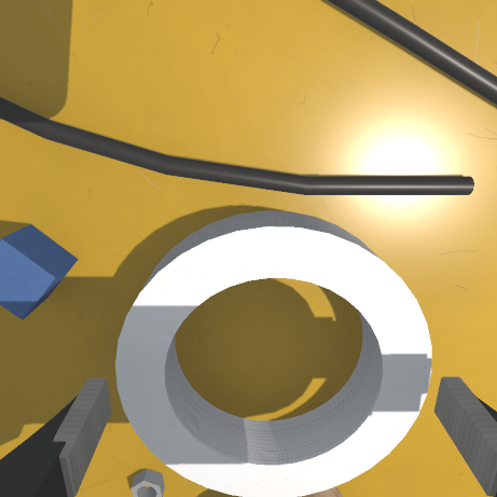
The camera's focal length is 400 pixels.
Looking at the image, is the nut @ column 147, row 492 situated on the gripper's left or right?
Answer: Left for the nut @ column 147, row 492.
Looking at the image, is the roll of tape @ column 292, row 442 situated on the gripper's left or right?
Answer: Right for the roll of tape @ column 292, row 442.
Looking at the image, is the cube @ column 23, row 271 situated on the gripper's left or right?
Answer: Left for the cube @ column 23, row 271.
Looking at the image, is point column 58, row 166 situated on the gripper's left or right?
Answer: Left for point column 58, row 166.
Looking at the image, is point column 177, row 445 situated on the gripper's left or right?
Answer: Left for point column 177, row 445.
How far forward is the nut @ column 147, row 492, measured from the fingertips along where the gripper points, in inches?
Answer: About 1.1 in, forward only.
